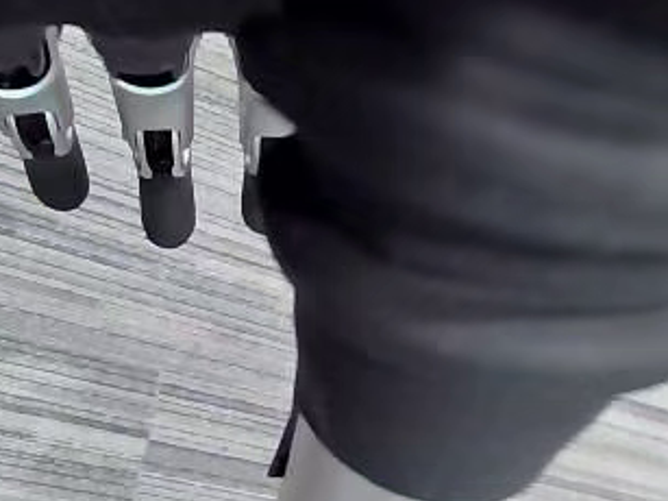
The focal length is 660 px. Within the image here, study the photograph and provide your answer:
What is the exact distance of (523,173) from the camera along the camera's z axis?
65 mm

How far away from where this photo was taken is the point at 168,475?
558 mm

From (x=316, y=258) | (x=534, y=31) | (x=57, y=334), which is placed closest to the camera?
(x=534, y=31)

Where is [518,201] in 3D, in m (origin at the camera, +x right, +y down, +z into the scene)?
(0.017, -0.004, 0.067)

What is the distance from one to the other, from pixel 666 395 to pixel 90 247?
0.703 meters

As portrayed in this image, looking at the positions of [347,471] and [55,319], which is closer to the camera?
[347,471]

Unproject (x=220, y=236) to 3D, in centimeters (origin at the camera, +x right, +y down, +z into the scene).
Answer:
(-10.7, -1.3, 61.1)

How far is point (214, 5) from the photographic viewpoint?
0.083 metres

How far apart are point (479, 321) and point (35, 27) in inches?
2.93

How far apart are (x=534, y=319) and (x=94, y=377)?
53.0 centimetres

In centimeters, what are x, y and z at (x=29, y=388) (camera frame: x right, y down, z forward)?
(-25.7, 11.6, 51.8)

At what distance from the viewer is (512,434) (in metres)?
0.088

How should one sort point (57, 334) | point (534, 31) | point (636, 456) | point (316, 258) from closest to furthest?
point (534, 31)
point (316, 258)
point (57, 334)
point (636, 456)

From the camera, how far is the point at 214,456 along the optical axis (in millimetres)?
579

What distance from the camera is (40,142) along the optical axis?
0.153 meters

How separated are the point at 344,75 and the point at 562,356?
40 millimetres

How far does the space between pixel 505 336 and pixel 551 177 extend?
2.0 centimetres

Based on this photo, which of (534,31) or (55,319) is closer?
(534,31)

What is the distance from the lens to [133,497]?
543 millimetres

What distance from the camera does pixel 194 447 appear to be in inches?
22.50

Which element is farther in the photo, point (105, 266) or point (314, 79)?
point (105, 266)

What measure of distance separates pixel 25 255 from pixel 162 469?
0.728 ft

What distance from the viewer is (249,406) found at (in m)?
0.600
